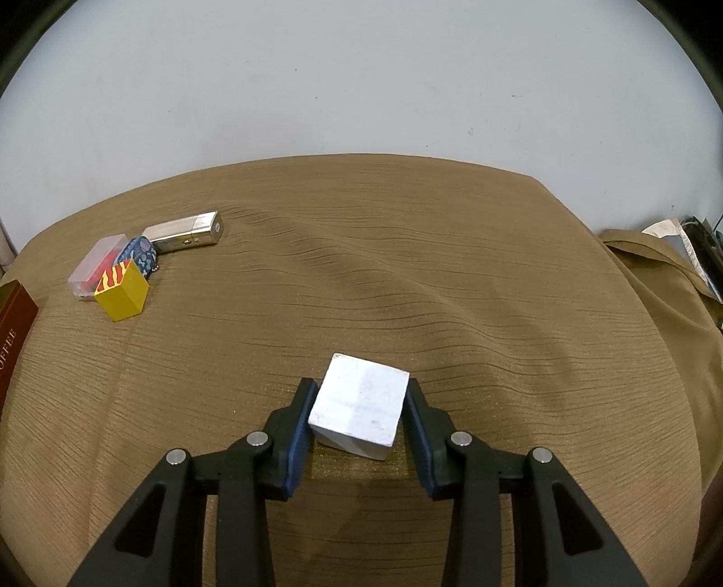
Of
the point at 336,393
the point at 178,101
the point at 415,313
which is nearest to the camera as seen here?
the point at 336,393

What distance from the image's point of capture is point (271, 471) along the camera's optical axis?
0.061 m

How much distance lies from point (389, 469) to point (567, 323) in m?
0.133

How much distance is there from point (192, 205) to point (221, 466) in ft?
0.892

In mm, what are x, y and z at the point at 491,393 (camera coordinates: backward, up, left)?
(-109, -41, -59)

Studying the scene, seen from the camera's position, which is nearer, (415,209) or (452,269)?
(452,269)

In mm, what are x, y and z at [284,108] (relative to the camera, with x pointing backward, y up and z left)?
(-299, 262, 102)

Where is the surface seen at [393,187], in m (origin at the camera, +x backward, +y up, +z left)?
(-0.244, 0.107, -0.033)

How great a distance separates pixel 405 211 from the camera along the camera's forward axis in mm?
213

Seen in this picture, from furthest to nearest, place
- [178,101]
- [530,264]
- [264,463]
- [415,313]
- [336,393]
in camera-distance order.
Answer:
[178,101] → [530,264] → [415,313] → [336,393] → [264,463]

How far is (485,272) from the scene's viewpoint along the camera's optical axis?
165mm

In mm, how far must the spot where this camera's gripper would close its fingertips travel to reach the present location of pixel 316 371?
22

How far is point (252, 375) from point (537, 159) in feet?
1.566

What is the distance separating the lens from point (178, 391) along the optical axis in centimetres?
11.5

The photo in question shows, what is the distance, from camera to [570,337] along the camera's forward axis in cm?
12.7

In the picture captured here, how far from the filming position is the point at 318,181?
25.5 centimetres

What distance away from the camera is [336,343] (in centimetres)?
13.3

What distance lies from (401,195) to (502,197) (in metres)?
0.114

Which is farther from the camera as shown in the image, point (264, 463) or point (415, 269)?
point (415, 269)

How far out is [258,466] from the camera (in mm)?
62

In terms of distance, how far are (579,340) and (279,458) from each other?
166 mm

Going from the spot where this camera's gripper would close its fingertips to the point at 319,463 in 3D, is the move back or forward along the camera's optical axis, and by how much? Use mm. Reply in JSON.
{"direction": "back", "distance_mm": 30}

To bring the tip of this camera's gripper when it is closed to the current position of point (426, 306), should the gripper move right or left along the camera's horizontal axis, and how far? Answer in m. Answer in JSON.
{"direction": "right", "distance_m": 0.035}

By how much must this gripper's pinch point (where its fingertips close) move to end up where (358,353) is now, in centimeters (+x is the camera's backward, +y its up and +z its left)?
(0.0, 1.2, 0.2)

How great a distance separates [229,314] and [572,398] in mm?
192

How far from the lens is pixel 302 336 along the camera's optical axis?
13.6 centimetres
